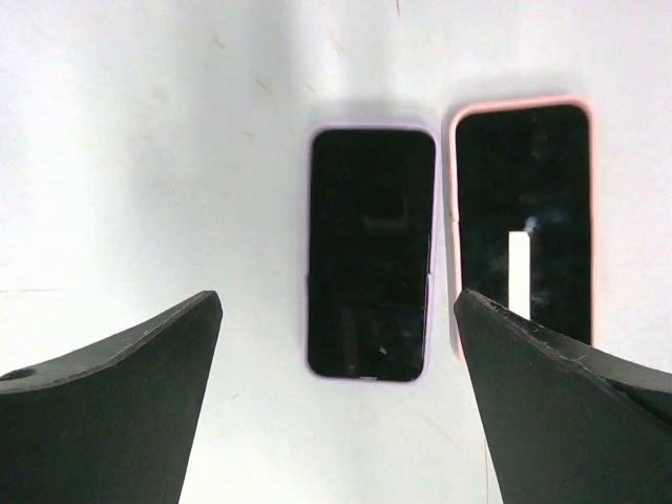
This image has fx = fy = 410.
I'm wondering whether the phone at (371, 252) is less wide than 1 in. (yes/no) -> No.
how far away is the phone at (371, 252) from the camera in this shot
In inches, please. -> 9.7
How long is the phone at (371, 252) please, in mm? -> 152
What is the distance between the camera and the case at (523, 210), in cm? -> 23.4
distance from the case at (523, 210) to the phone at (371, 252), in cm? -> 9.0
